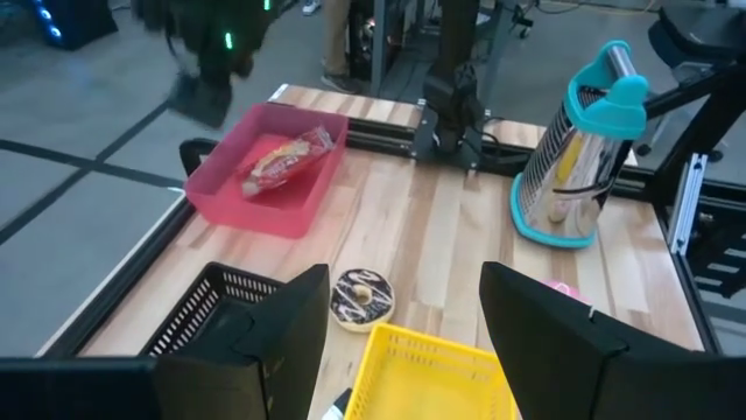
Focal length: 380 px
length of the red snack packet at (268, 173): 0.176 meters
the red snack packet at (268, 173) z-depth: 0.623 meters
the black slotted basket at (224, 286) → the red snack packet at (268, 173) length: 0.214 meters
